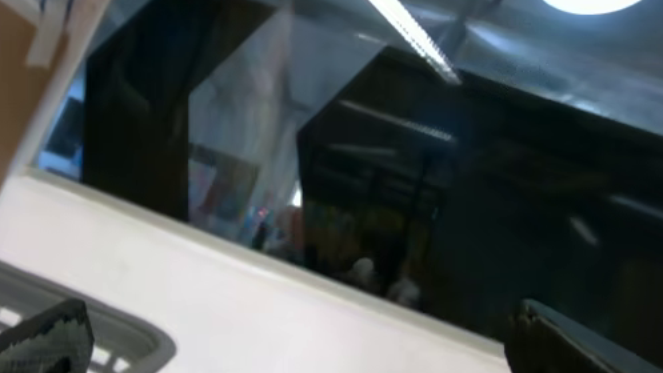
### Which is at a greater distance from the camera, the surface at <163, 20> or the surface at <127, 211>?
surface at <163, 20>

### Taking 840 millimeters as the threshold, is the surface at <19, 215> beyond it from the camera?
No.

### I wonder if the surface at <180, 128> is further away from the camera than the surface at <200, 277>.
Yes.

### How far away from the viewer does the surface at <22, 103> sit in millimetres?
652

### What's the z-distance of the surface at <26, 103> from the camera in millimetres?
662

